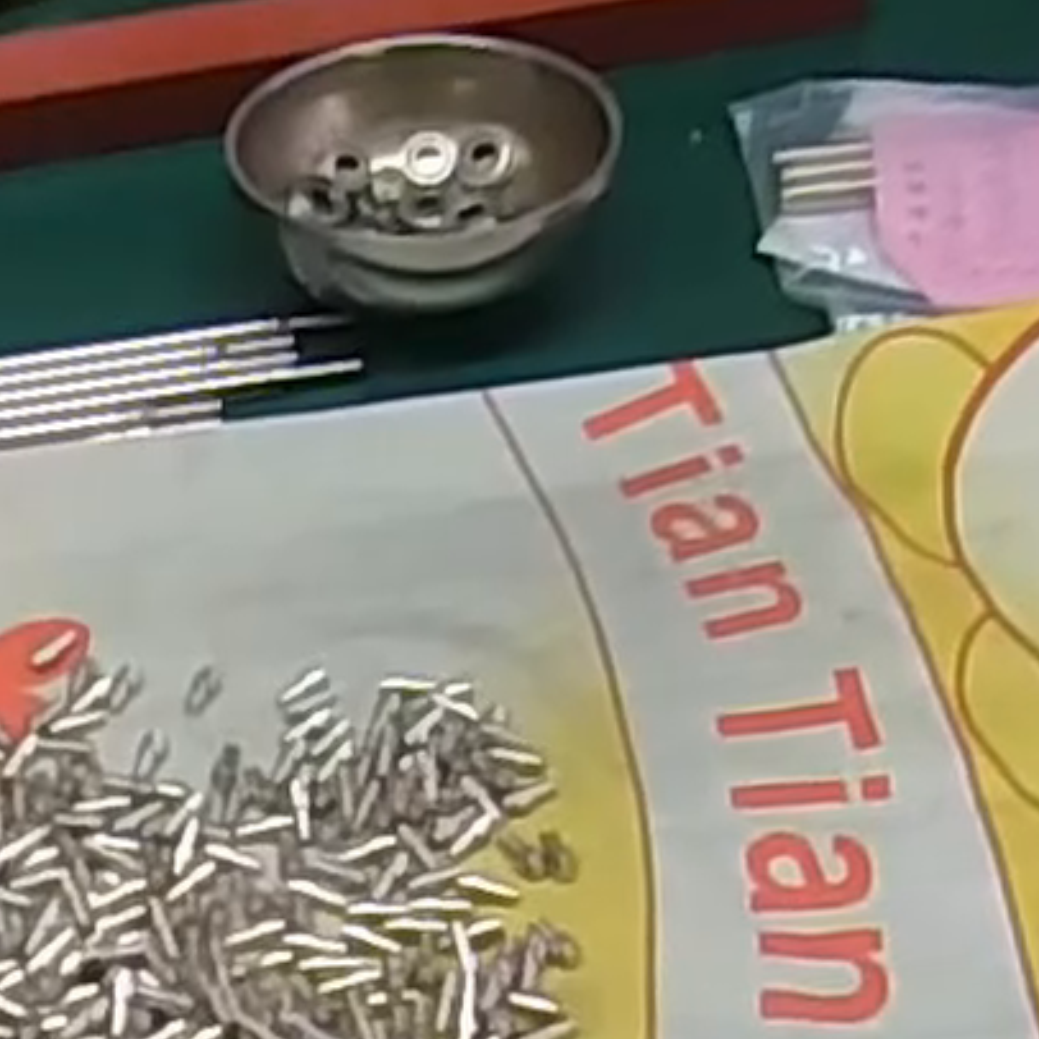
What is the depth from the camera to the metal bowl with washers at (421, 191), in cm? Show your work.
Opposite edges: (222, 154), (620, 154)
True span across the view ≈ 11.5 cm
Span in the image = 620 - 222 = 398 px
Focal length ≈ 1930 px
Depth = focal length × true span / span in the image = 1930 × 11.5 / 398 = 55.8 cm
